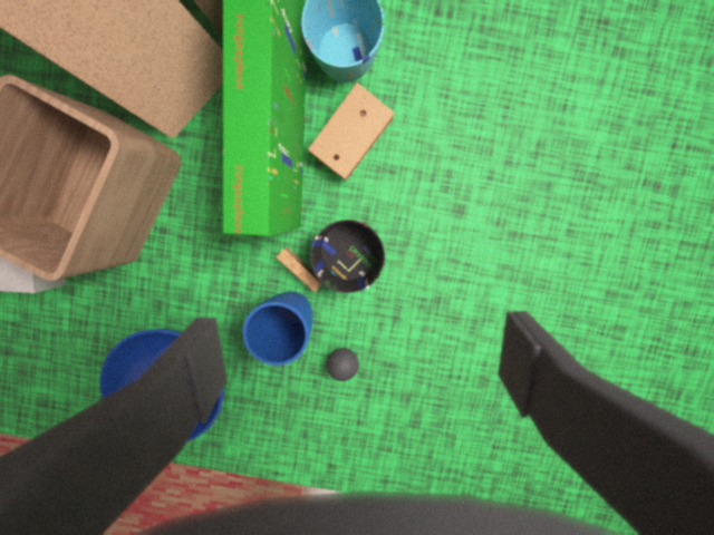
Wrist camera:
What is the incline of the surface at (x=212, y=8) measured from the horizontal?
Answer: 90°
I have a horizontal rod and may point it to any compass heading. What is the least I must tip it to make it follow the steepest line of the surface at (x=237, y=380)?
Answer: 0°
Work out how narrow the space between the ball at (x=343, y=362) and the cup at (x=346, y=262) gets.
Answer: 7.0 cm
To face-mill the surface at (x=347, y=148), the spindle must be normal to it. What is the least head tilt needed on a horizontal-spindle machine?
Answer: 90°
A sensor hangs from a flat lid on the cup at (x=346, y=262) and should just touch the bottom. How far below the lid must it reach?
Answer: 4.6 cm
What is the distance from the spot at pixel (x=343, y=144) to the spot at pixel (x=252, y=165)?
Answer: 12.9 cm
